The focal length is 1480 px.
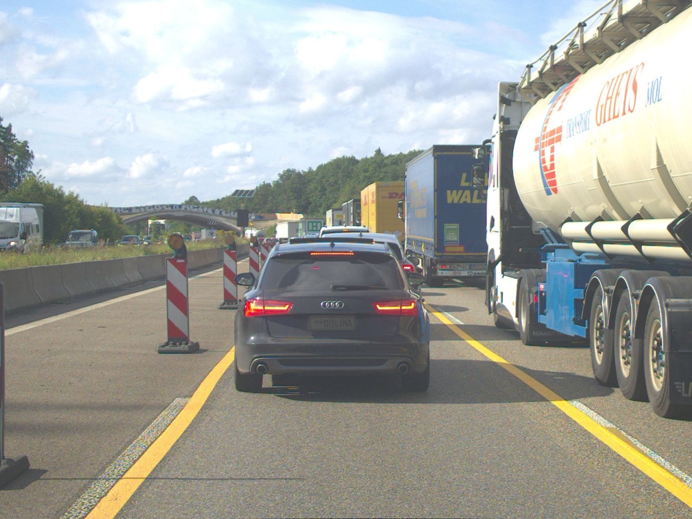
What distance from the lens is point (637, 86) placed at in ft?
43.6

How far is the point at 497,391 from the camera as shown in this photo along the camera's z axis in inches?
568

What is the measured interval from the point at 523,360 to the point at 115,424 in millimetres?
7472

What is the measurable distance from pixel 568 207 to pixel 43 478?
1059cm

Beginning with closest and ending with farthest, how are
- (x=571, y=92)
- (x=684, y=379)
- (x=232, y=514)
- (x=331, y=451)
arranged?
1. (x=232, y=514)
2. (x=331, y=451)
3. (x=684, y=379)
4. (x=571, y=92)

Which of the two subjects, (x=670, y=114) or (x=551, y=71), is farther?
(x=551, y=71)

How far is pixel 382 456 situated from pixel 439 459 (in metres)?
0.42

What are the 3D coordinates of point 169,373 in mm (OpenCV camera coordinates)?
(-1909, 1228, 16048)

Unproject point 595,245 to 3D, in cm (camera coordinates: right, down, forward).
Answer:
(278, -15, 1651)

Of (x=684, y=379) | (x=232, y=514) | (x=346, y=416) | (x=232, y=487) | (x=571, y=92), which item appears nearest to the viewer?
(x=232, y=514)

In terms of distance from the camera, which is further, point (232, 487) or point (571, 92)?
point (571, 92)

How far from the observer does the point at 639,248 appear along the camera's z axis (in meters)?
14.5

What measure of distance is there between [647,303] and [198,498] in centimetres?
570

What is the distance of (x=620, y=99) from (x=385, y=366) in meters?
3.40

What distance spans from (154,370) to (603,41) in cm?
607

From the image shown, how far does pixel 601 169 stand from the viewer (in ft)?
50.5

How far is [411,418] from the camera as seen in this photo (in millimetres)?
12450

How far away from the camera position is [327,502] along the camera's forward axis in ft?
27.8

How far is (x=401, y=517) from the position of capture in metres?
8.02

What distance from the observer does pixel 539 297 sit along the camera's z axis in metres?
20.4

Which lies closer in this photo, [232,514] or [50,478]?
[232,514]

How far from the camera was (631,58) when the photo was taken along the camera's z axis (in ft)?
48.0

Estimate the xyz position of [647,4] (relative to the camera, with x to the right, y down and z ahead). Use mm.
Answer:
(2689, -2254, 13172)
